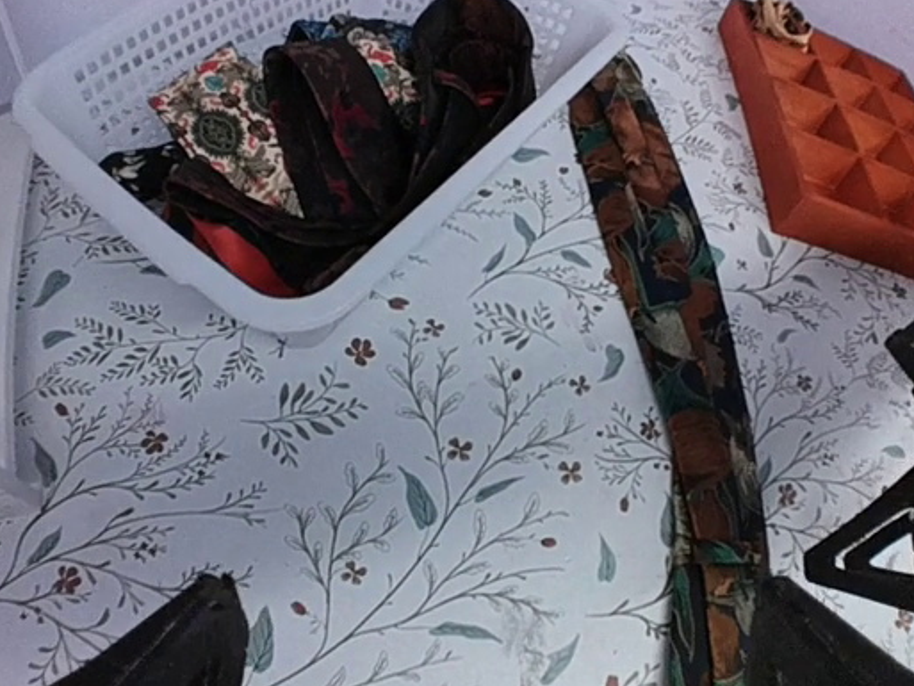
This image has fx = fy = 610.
approach-axis distance from the jaw tips to the fabric located at (214, 109): 298 millimetres
planar TCP move to the fabric located at (214, 109): 175 millimetres left / 54 millimetres up
